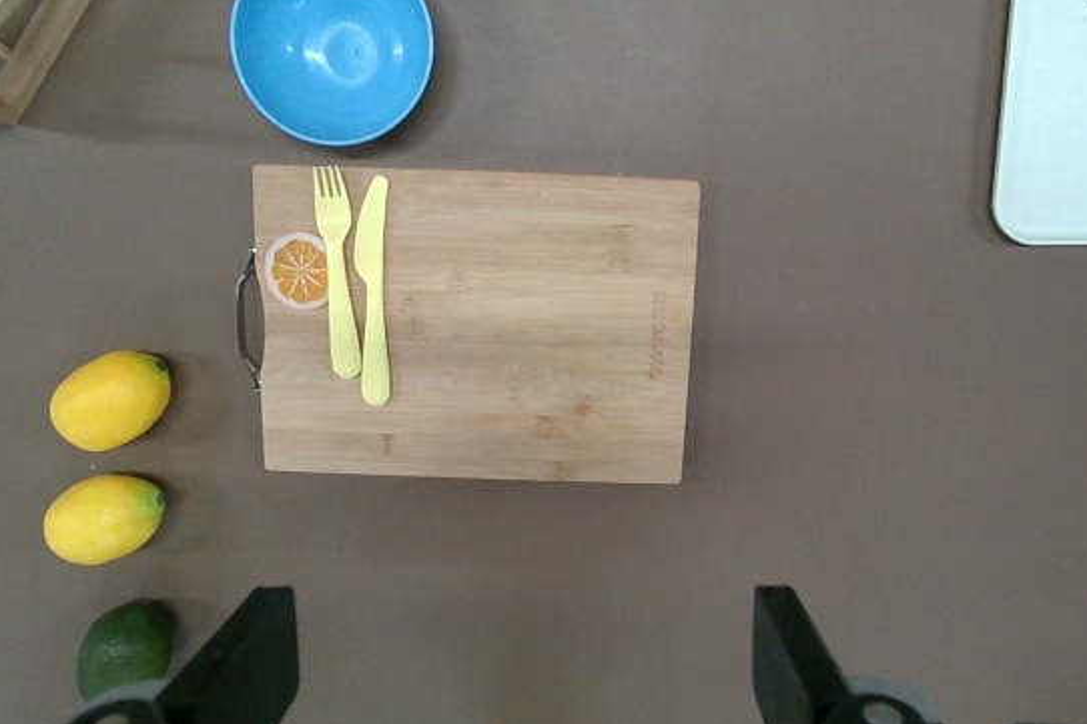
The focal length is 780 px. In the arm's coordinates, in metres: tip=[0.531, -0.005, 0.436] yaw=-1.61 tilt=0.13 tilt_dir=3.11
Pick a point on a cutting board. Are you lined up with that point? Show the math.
Cutting board: at (540, 289)
Spot straight below the gripper: (561, 268)
Offset right in the picture ~ -0.016 m
Offset up in the picture ~ -0.016 m
Picture right, in the arm's axes = (cos(yaw), sin(yaw)) = (cos(-1.61), sin(-1.61)) = (-0.039, -0.999)
Picture up, in the arm's axes = (-sin(yaw), cos(yaw)) = (0.999, -0.039)
Move = offset right * picture right + offset up * picture up = -0.016 * (-0.039, -0.999) + (-0.016) * (0.999, -0.039) = (-0.015, 0.017) m
Target = tip + move = (0.531, -0.005) + (-0.015, 0.017) = (0.516, 0.012) m
Distance to move = sqrt((-0.015)**2 + 0.017**2) = 0.023 m
Lined up (within 0.02 m)? 0.023 >= 0.02, so no
